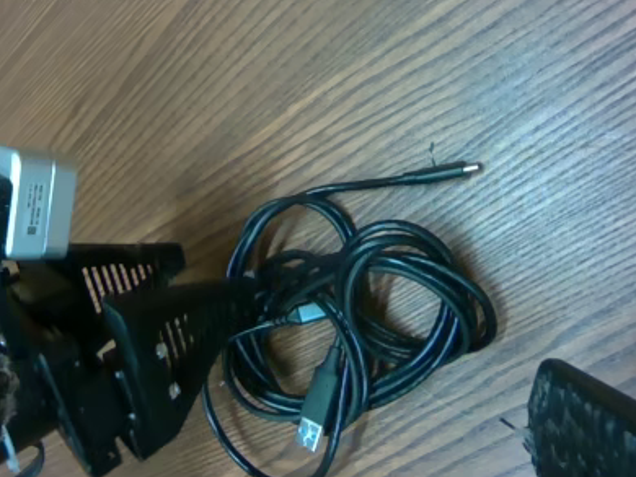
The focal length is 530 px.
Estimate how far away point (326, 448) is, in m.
0.25
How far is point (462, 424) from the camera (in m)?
0.24
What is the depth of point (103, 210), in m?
0.39
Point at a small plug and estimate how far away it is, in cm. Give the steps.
Position in the image: (318, 406)
Edges: (306, 446), (338, 349)
Span in the image = √((338 - 306)² + (446 - 349)²) = 102 px
Real span ≈ 4.9 cm
Depth = focal length × real span / span in the image = 530 × 4.9 / 102 = 25.5 cm
